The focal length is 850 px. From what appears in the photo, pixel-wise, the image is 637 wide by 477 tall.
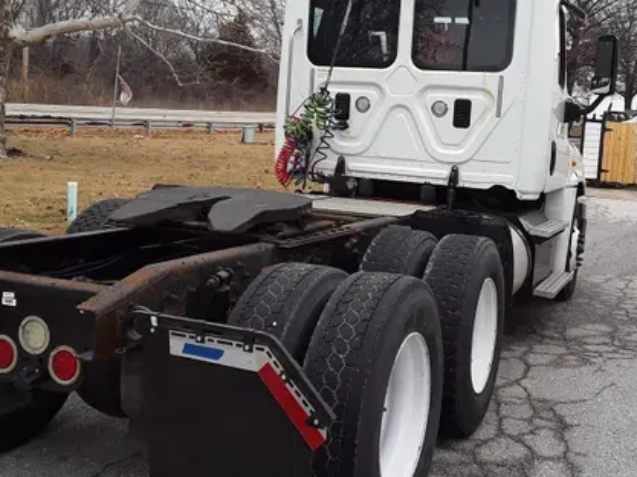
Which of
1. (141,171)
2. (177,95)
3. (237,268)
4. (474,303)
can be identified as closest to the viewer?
(237,268)

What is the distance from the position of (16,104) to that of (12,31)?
23.5 meters

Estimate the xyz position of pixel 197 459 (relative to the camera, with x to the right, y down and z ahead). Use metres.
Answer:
(-0.37, 0.67, 2.64)

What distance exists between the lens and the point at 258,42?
18.4 meters

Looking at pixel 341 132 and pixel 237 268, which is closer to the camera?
pixel 237 268

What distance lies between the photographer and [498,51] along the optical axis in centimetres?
568

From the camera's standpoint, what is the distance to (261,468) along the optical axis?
257 cm

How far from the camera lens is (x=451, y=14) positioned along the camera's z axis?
5796mm

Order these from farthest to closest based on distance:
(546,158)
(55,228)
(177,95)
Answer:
(177,95) → (55,228) → (546,158)

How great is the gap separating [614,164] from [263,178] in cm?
892

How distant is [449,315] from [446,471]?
70 cm

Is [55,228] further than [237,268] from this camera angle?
Yes

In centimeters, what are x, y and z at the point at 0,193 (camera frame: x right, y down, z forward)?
(-436, -63, 1178)

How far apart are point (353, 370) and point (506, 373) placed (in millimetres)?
2814

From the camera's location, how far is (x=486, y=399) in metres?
4.43

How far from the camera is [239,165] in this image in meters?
18.2

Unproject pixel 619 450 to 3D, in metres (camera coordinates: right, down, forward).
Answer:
(1.48, 1.04, 4.17)

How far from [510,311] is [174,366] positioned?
4.45m

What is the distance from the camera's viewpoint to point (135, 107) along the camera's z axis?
48.3 metres

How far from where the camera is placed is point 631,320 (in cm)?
706

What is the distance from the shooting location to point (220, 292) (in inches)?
129

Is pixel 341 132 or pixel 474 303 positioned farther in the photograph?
pixel 341 132

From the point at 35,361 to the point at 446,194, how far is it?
3753 millimetres
